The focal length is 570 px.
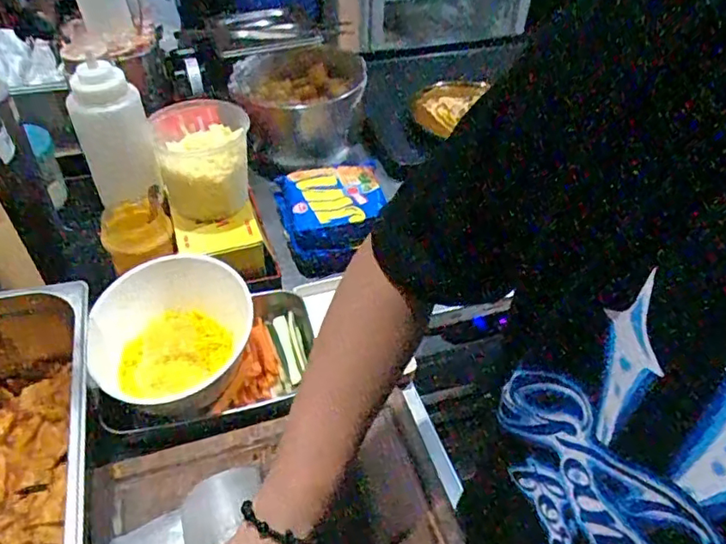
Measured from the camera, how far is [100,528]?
1.561 ft

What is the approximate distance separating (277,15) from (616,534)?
100.3 cm

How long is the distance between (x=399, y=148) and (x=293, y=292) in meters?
0.40

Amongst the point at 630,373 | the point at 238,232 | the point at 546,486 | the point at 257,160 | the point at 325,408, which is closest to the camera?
the point at 630,373

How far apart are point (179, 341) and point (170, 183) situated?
175 mm

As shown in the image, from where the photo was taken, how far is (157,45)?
0.82 metres

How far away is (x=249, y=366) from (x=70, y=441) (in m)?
0.19

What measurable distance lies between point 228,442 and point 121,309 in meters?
0.19

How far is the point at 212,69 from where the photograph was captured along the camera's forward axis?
967mm

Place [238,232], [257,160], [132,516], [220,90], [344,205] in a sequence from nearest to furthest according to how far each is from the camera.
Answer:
[132,516]
[238,232]
[344,205]
[257,160]
[220,90]

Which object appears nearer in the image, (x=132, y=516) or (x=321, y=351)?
(x=321, y=351)

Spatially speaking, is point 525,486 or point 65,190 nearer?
point 525,486

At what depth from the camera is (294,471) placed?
39.1 cm

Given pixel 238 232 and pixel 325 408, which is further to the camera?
pixel 238 232

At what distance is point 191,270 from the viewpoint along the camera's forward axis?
0.62 m

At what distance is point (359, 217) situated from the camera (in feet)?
2.41

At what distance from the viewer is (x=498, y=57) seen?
1.07 m

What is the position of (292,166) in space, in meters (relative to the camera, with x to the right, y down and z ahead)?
(-0.111, -0.165, 0.889)

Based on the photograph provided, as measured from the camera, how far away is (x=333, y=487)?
0.39 metres

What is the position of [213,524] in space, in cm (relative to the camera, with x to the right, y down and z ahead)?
(-11.5, 19.5, 43.4)

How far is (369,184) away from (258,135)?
6.93 inches

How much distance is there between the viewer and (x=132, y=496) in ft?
1.64

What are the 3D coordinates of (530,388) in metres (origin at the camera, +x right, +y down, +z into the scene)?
(0.101, 0.071, 0.351)
